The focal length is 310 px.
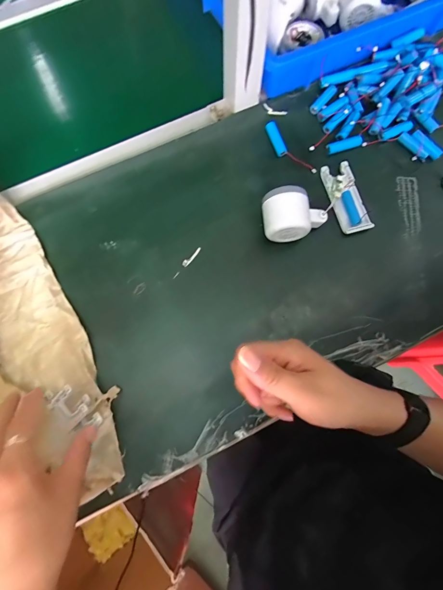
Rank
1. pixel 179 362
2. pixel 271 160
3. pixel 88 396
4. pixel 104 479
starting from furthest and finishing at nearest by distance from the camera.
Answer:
pixel 271 160 > pixel 179 362 > pixel 88 396 > pixel 104 479

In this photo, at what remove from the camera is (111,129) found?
100.9cm

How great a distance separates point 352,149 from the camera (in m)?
0.454

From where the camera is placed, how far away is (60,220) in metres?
0.432

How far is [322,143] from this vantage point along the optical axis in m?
0.462

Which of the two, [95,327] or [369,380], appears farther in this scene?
[95,327]

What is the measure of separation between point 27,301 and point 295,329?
1.154 feet

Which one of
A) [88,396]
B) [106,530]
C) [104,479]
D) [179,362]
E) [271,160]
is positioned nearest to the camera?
[104,479]

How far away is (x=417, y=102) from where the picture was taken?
446 mm

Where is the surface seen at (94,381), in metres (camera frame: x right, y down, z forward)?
(-0.154, 0.104, 0.375)

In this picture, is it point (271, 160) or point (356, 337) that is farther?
point (271, 160)

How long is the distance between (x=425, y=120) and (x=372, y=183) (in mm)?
137

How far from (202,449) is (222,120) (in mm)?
461

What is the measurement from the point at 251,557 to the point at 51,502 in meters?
0.272

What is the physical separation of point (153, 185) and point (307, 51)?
0.279 metres

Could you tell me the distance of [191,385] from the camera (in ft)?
1.313

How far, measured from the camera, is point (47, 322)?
1.313 ft

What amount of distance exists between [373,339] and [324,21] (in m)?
0.506

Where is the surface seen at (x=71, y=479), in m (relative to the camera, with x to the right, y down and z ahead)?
(-0.128, 0.159, 0.267)

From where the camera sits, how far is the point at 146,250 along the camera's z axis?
42.6 centimetres

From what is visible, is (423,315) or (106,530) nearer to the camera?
(423,315)

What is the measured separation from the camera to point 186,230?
1.404 ft

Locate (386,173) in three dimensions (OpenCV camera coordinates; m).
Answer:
(0.241, -0.176, 0.452)
